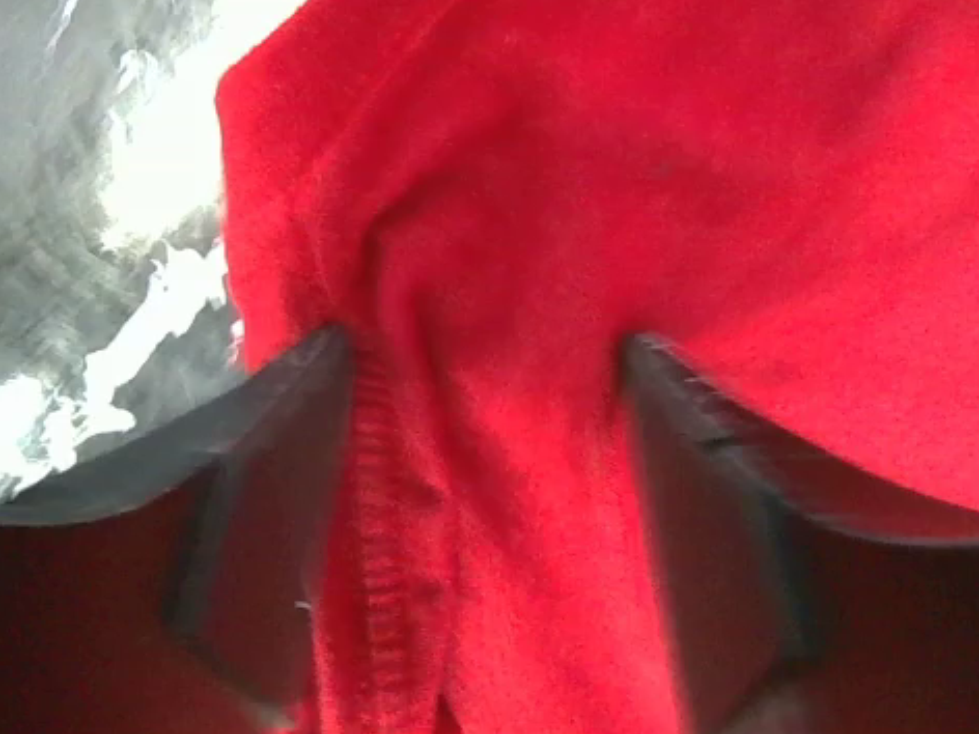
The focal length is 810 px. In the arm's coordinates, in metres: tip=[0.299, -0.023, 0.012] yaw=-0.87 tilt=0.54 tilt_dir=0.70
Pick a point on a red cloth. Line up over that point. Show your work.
Red cloth: at (749, 54)
Going straight down, the gripper lands at: (486, 359)
Gap right in the image ≈ 0.041 m
Gap up in the image ≈ 0.056 m
Image right, in the arm's axes = (cos(yaw), sin(yaw)) = (cos(-0.87), sin(-0.87)) = (0.645, -0.764)
Image up, in the arm's axes = (-sin(yaw), cos(yaw)) = (0.764, 0.645)
Move = gap right · image right + gap up · image up = 0.041 · (0.645, -0.764) + 0.056 · (0.764, 0.645) = (0.069, 0.005) m
New position = tip + move = (0.299, -0.023) + (0.069, 0.005) = (0.368, -0.018) m
Length of the move = √(0.069² + 0.005²) = 0.069 m
Lined up to begin with (within 0.02 m)? 0.069 ≥ 0.02, so no
